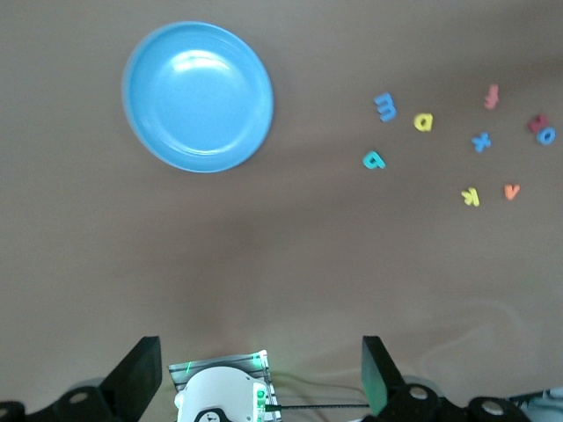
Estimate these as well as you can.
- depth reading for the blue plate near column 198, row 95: 48cm
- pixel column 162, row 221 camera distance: 55cm
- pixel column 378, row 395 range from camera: 12cm
